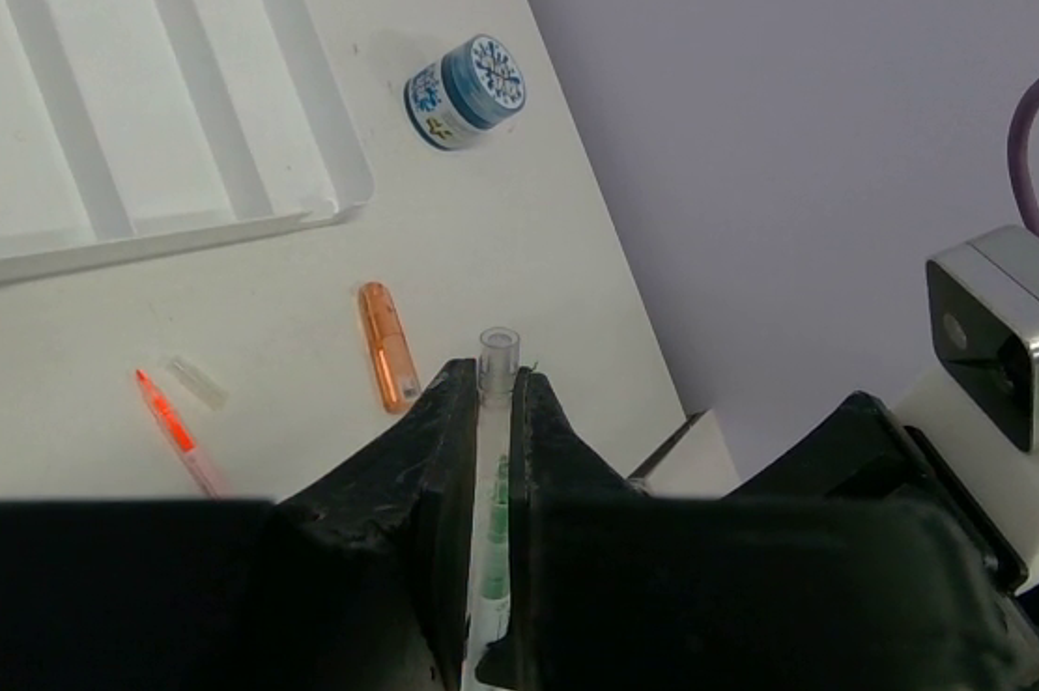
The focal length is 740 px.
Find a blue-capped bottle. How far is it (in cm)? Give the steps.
Pixel: (473, 88)
Edge pixels: (414, 126), (515, 62)
Apparent size = sqrt((515 - 414)^2 + (126 - 62)^2) = 120 px
Actual size ≈ 9.2 cm
Distance from the camera = focal length * actual size / apparent size = 740 * 9.2 / 120 = 56.7 cm
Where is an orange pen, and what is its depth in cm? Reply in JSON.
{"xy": [382, 324], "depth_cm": 46.4}
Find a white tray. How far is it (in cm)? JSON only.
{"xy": [137, 103], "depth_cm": 38.4}
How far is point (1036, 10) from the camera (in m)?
0.583
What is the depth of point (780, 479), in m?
0.200
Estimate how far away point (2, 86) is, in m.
0.333
